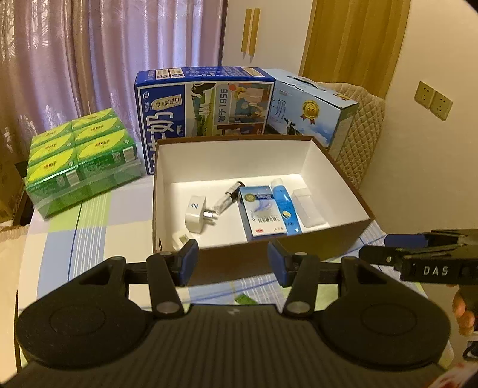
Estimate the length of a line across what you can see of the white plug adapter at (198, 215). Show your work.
Physical size ≈ 6.7 cm
Opposite edges: (198, 233), (200, 196)
Size in pixels = sqrt((200 - 198)^2 + (233 - 196)^2) = 37 px
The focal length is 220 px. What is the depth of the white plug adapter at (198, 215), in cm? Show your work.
Distance from the camera = focal length * physical size / size in pixels = 220 * 6.7 / 37 = 39.8 cm
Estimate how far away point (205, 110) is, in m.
0.426
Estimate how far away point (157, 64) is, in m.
1.124
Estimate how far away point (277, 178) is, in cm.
49.2
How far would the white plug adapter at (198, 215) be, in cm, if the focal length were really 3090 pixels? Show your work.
Distance from the camera = focal length * physical size / size in pixels = 3090 * 6.7 / 37 = 559.5 cm
